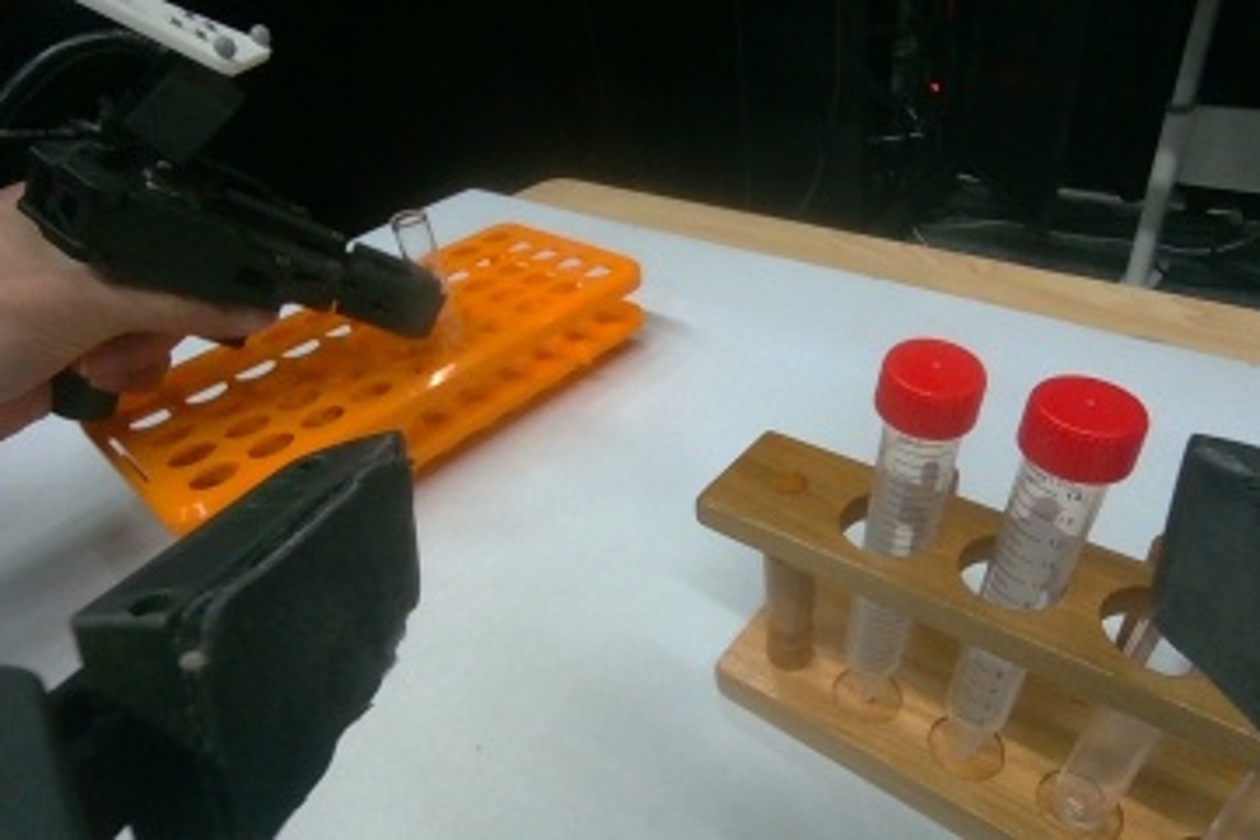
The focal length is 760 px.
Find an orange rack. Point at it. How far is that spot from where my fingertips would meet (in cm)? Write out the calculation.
Where the fingertips would meet: at (765, 477), depth ≈ 11.2 cm
Orange rack: at (327, 379), depth ≈ 33.7 cm
Ahead = object depth - fingertip depth = 33.7 - 11.2 = 22.5 cm
Right of the fingertips ≈ -17.7 cm
Down from the fingertips ≈ -2.7 cm
Distance = √(ahead² + right² + down²) = √(22.5² + (-17.7)² + (-2.7)²) = 28.8 cm
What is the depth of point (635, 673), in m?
0.255
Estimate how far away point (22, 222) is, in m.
0.260
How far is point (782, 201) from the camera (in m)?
1.629
